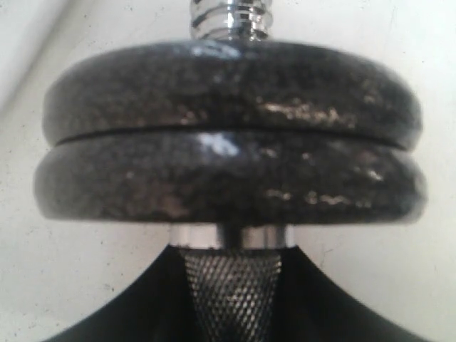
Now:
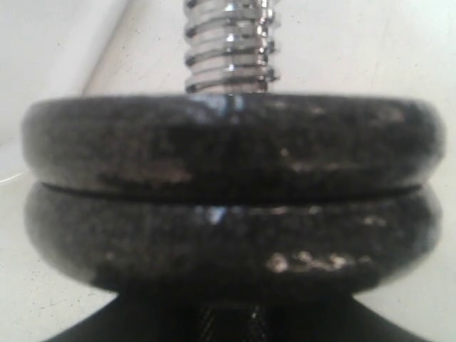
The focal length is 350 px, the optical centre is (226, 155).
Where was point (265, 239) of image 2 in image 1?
moved
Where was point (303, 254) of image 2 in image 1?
moved
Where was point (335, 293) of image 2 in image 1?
on the gripper
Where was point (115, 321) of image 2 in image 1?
on the gripper
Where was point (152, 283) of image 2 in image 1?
on the gripper
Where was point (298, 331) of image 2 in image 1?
on the gripper
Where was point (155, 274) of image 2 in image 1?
on the gripper
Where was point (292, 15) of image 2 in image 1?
out of view
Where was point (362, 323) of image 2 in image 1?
on the gripper
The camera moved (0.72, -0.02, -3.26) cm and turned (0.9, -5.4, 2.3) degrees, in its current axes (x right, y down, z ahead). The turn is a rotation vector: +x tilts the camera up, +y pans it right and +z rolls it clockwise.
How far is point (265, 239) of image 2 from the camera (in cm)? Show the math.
Match in image 1: it moved, so can't triangulate
Depth ≈ 6.4 cm
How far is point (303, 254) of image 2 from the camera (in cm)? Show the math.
Match in image 1: it moved, so can't triangulate
Depth ≈ 6.5 cm
